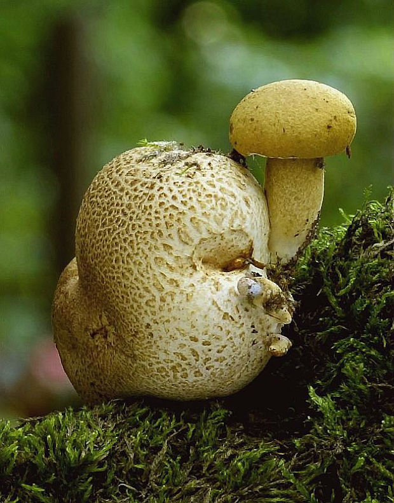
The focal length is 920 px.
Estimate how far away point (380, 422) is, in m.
0.234
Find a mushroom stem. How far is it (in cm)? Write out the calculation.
Position in the image: (292, 202)
Edge pixels: (283, 262), (298, 159)
Span in pixels = √((298 − 283)² + (262 − 159)²) = 104 px
Physical span ≈ 3.0 cm
Depth = focal length × physical span ÷ span in pixels = 920 × 3.0 ÷ 104 = 26.5 cm
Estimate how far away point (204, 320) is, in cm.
24.3
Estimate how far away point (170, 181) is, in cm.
24.9
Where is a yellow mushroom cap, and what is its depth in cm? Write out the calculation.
Position in the image: (293, 120)
Edge pixels: (230, 124), (355, 117)
Span in pixels = √((355 − 230)² + (124 − 117)²) = 125 px
Physical span ≈ 3.4 cm
Depth = focal length × physical span ÷ span in pixels = 920 × 3.4 ÷ 125 = 25.0 cm
